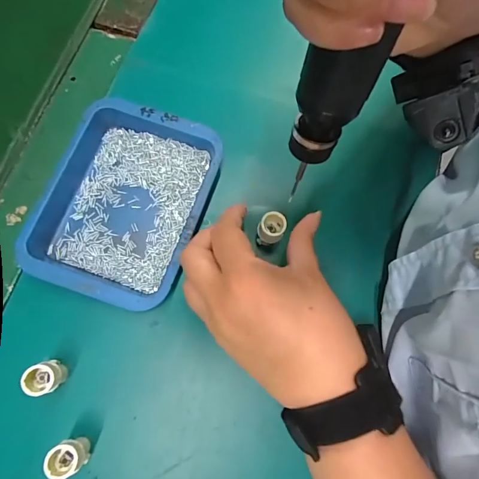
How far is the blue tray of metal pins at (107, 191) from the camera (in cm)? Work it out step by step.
Edge pixels: (160, 110), (81, 294)
Real size ≈ 16.1 cm
Size in the image = √((160 − 81)² + (294 − 110)²) = 200 px
Focal length ≈ 360 px
Depth = focal length × real size ÷ size in the image = 360 × 16.1 ÷ 200 = 29.0 cm
